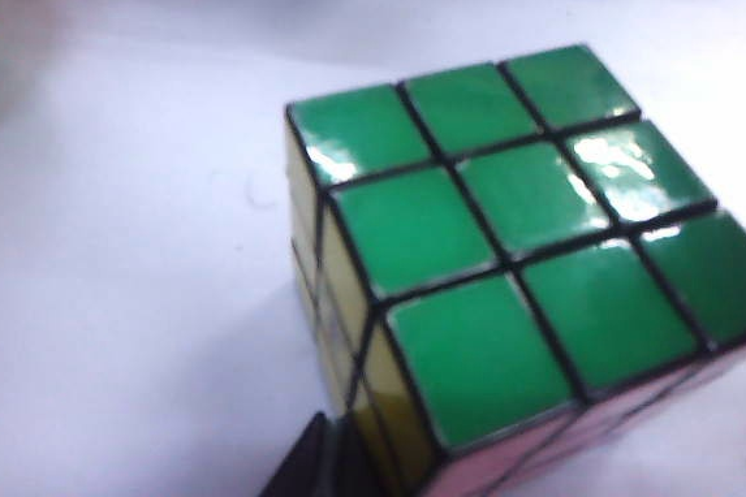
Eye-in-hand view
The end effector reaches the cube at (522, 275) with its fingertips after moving three centimetres to the right, three centimetres up and zero centimetres back.
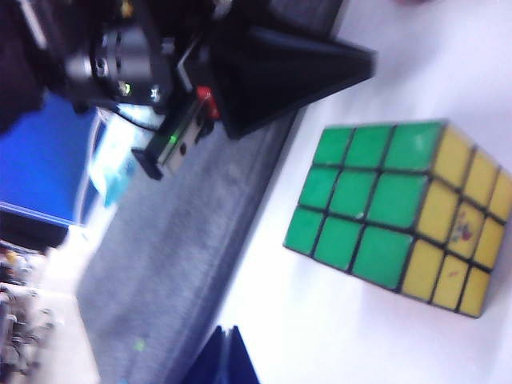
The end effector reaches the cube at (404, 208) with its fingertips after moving five centimetres to the right, two centimetres up and four centimetres forward.
